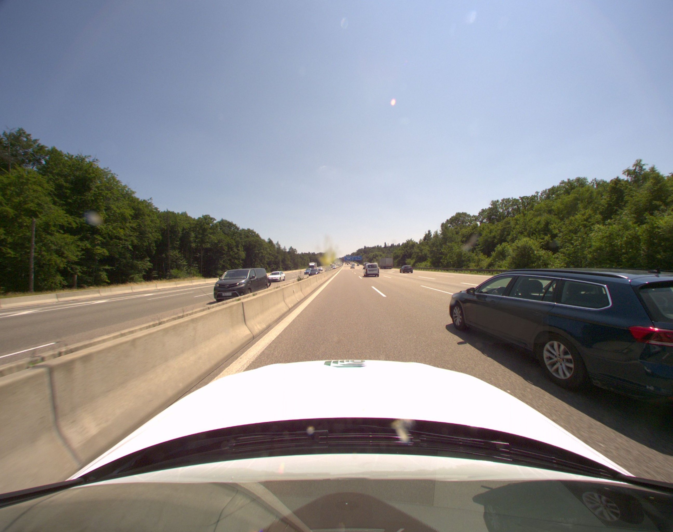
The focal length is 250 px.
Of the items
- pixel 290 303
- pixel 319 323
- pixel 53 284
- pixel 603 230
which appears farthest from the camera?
pixel 53 284

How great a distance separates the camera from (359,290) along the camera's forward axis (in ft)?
50.2

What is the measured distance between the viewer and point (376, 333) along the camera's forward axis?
223 inches

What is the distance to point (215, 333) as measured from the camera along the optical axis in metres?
4.20

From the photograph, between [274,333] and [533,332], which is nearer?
[533,332]

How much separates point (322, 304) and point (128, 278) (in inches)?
2788

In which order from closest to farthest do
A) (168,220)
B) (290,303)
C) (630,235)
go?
(290,303), (630,235), (168,220)

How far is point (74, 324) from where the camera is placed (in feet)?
33.2

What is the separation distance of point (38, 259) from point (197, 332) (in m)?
52.2

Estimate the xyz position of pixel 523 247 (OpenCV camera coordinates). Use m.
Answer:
(26.08, -2.36, 35.94)

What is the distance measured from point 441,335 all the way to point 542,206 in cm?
6655

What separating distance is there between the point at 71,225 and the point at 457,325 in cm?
6458

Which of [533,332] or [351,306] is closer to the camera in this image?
[533,332]

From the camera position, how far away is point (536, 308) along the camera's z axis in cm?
352

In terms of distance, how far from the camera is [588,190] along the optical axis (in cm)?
4586

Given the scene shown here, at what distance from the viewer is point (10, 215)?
1336 inches

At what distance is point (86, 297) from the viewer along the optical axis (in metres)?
25.4

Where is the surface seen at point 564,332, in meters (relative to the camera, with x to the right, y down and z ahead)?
(2.68, 0.80, 3.02)

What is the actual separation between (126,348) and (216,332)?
5.66 ft

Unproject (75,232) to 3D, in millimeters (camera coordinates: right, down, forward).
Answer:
(-49150, -5839, 46527)

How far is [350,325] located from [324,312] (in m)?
2.01

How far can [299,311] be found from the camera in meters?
8.68

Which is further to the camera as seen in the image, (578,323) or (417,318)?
(417,318)
